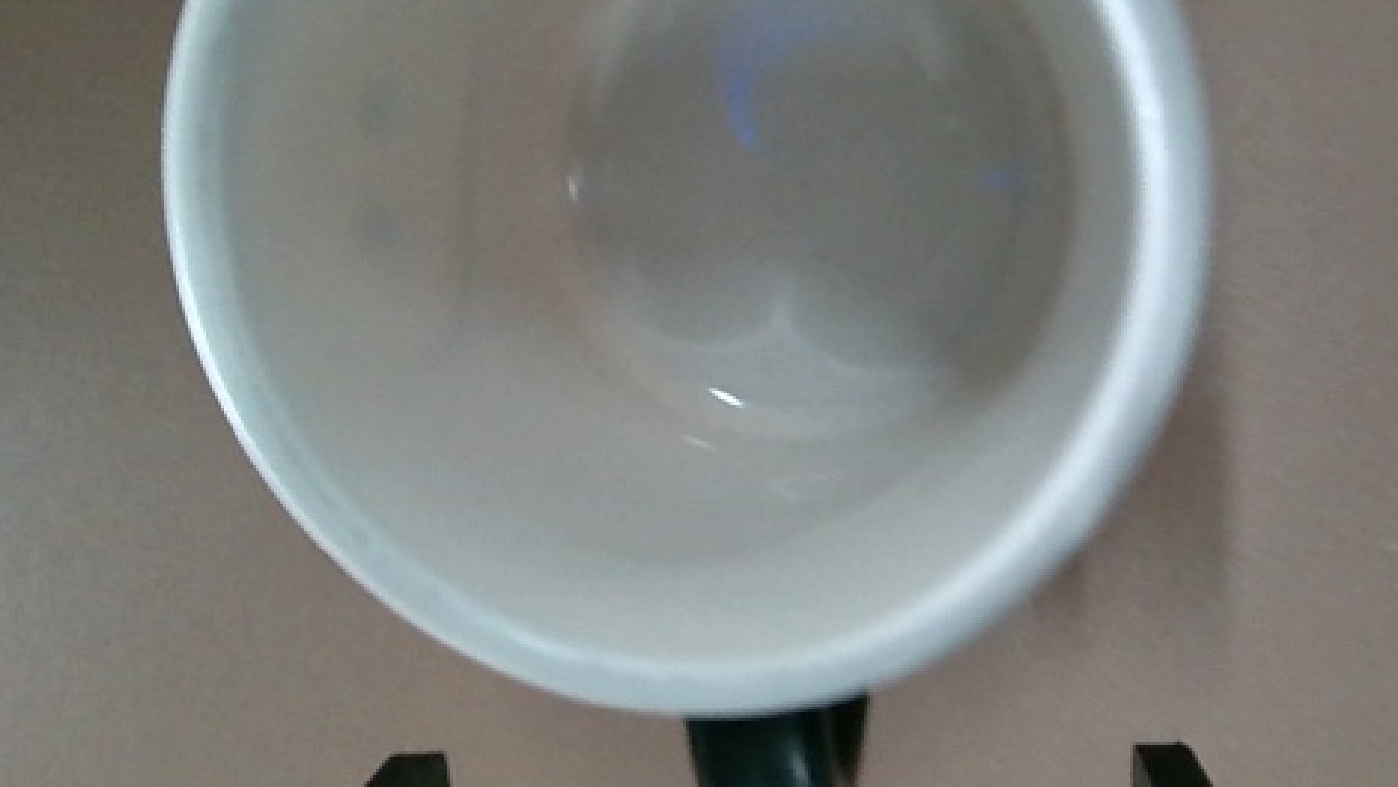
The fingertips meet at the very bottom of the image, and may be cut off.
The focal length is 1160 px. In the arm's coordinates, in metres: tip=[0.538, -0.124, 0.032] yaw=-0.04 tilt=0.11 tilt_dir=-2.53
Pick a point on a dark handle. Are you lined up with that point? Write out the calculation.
Dark handle: pixel (776, 767)
Spot straight below the gripper: (795, 764)
Offset right in the picture ≈ 0.002 m
Offset up in the picture ≈ 0.012 m
Picture right, in the arm's axes = (cos(yaw), sin(yaw)) = (cos(-0.04), sin(-0.04)) = (0.999, -0.040)
Picture up, in the arm's axes = (-sin(yaw), cos(yaw)) = (0.040, 0.999)
Move = offset right × picture right + offset up × picture up = 0.002 × (0.999, -0.040) + 0.012 × (0.040, 0.999) = (0.002, 0.012) m
Goal = tip + move = (0.538, -0.124) + (0.002, 0.012) = (0.540, -0.112) m
Distance to move = √(0.002² + 0.012²) = 0.012 m
Lined up (within 0.02 m)? 0.012 < 0.02, so yes
